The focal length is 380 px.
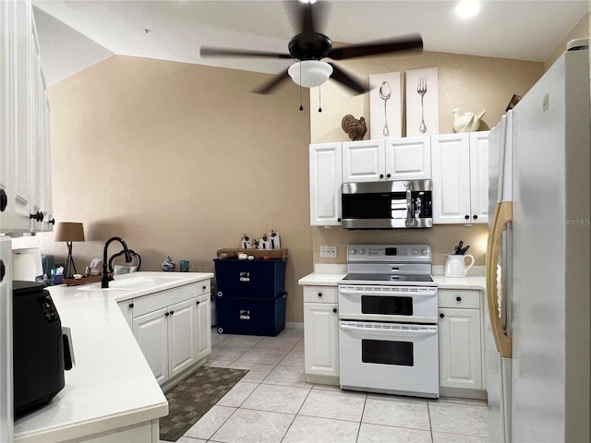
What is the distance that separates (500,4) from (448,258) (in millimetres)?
1958

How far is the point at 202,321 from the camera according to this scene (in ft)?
12.0

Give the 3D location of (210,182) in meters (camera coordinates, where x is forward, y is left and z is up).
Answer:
(5.42, 1.21, 0.55)

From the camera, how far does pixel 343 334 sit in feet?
10.2

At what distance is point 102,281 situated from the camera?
295 cm

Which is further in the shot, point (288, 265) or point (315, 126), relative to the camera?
point (288, 265)

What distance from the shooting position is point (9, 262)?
77cm

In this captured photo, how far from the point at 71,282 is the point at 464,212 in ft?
10.7

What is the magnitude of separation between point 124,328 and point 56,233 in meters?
4.78

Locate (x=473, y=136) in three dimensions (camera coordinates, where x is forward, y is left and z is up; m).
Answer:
(3.21, -1.48, 0.71)

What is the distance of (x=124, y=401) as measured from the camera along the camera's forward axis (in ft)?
3.72

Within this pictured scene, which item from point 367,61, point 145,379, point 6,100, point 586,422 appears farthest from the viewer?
point 367,61

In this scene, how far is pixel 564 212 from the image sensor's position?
3.06 ft

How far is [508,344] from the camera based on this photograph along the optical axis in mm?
1397

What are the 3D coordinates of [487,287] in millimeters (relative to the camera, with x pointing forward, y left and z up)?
(1503, -750, -258)

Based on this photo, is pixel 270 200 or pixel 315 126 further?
pixel 270 200

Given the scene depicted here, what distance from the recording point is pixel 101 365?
55.3 inches

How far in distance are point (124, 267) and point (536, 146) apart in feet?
18.6

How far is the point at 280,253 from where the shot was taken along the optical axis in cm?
495

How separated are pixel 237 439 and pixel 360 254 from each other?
189 centimetres

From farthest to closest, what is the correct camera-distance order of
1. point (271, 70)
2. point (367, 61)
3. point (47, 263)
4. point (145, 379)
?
point (47, 263)
point (271, 70)
point (367, 61)
point (145, 379)

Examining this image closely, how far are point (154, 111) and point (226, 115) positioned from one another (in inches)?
47.3

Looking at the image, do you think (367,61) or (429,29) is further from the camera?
(367,61)
